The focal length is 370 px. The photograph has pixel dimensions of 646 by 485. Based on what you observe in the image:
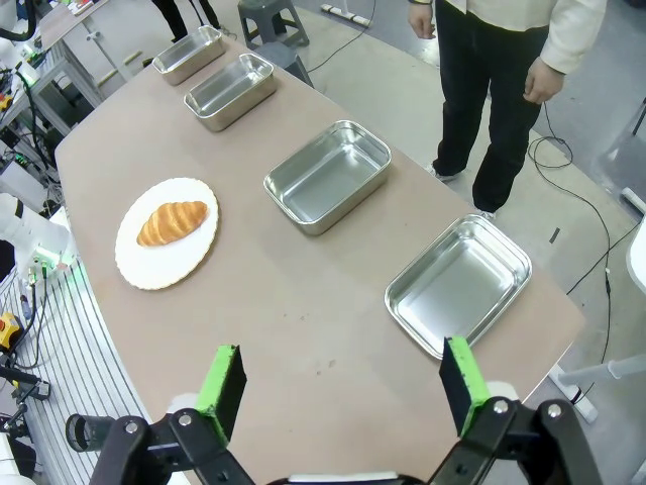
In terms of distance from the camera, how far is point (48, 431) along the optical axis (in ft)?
2.098

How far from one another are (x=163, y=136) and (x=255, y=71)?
252 mm

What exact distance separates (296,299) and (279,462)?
23.1cm

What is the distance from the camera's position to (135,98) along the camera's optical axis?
0.834 m

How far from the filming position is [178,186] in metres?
0.635

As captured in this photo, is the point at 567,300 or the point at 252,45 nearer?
the point at 567,300

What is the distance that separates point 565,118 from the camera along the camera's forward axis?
5.001 feet

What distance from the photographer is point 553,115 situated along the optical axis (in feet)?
5.066

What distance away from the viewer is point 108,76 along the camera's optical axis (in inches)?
81.60

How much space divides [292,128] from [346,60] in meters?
1.501

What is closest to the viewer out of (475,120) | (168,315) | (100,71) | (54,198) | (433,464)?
(433,464)

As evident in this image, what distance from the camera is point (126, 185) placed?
69.2 cm

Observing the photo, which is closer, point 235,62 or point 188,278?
point 188,278

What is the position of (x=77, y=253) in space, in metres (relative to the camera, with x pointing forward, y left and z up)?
(0.841, 0.672, -0.009)

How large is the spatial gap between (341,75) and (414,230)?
160.1 centimetres

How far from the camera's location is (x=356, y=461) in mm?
413

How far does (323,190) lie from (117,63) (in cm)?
173.7

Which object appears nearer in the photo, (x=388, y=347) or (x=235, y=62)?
(x=388, y=347)

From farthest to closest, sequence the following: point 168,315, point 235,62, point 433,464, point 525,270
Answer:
point 235,62 → point 168,315 → point 525,270 → point 433,464

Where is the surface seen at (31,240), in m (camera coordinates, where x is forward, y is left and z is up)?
(0.749, 0.772, 0.023)

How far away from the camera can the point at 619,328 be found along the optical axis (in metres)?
1.069

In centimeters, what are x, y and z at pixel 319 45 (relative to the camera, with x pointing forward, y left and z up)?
(198.4, 2.6, 123.4)

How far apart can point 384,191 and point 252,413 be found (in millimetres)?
385
